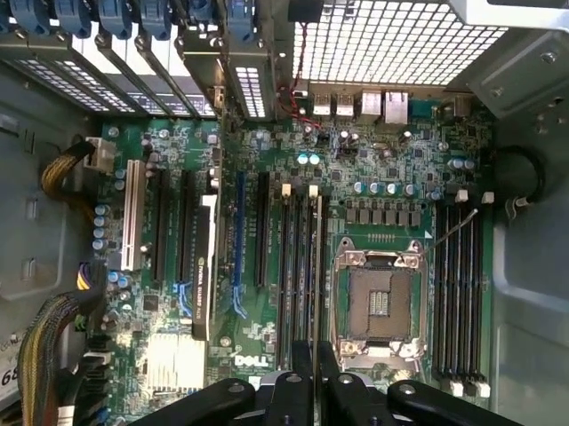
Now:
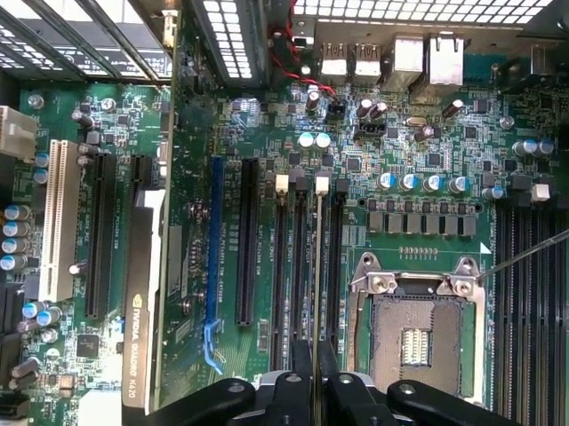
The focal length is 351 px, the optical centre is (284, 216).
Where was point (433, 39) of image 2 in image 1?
[387, 93]
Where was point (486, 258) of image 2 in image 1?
[429, 241]
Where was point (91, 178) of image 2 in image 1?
[152, 186]
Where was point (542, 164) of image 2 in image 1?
[469, 175]
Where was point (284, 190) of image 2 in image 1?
[288, 194]
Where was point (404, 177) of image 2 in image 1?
[370, 185]
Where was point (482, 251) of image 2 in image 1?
[426, 236]
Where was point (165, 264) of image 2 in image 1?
[218, 239]
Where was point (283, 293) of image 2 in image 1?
[287, 265]
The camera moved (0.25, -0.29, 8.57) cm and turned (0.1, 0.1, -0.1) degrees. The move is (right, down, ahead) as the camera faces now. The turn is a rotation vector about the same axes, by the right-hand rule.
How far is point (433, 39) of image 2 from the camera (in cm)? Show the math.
Same point in image 1: (387, 93)
Lens distortion: small
Without the rotation = (387, 93) rotated by (-0.1, -0.1, 0.1) degrees = (386, 94)
Disparity in y = 94 - 39 = 55 px
Pixels from centre = 94 - 216 = -122 px
Depth = (focal length × move down - pixels from centre × move ahead) / disparity = (351 × (-0.29) - (-122) × 8.57) / 55 = (-101.79 - (-1045.54)) / 55 = 943.75 / 55 = 17.2 cm
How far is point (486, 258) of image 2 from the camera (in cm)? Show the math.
Same point in image 1: (429, 241)
Lens distortion: small
Without the rotation = (429, 241) rotated by (-0.1, -0.1, 0.1) degrees = (428, 242)
Disparity in x = 428 - 486 = -58 px
Pixels from centre = 428 - 284 = 144 px
Depth = (focal length × move right - pixels from centre × move ahead) / disparity = (351 × 0.25 - 144 × 8.57) / (-58) = (87.75 - 1234.08) / (-58) = -1146.33 / (-58) = 19.8 cm
